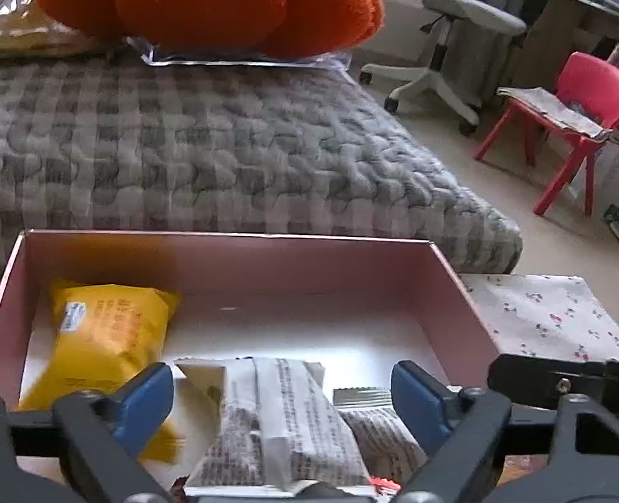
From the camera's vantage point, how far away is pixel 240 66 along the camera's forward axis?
40.7 centimetres

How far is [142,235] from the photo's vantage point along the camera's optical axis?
0.775 ft

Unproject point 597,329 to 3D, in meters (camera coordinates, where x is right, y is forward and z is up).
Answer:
(0.255, 0.348, -0.067)

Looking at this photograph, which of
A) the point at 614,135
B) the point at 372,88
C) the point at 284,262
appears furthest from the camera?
the point at 372,88

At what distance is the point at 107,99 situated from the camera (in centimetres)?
30.4

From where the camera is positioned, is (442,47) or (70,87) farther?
(442,47)

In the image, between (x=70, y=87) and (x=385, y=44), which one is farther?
(x=385, y=44)

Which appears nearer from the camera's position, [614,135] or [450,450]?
[450,450]

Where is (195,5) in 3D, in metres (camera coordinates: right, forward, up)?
(-0.085, 0.312, 0.188)

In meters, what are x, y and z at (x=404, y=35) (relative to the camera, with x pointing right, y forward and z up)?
(0.470, 2.051, 1.042)

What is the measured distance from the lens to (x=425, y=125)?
5.293ft

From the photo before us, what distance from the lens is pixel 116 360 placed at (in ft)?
0.560

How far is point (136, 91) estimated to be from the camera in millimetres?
320

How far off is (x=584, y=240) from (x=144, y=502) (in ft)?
4.765

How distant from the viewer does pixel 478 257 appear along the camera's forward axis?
1.201 ft

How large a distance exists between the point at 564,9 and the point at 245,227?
2.176 metres

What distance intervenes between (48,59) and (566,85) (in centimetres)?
158.9

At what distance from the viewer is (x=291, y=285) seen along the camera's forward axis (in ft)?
0.920

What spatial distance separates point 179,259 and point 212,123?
10.8cm

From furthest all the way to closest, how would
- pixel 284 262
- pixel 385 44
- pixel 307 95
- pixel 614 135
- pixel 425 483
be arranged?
pixel 385 44 > pixel 614 135 > pixel 307 95 > pixel 284 262 > pixel 425 483

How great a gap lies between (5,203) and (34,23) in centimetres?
21.8

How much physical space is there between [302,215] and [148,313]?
12.8 centimetres

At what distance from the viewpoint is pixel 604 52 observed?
134.9 cm
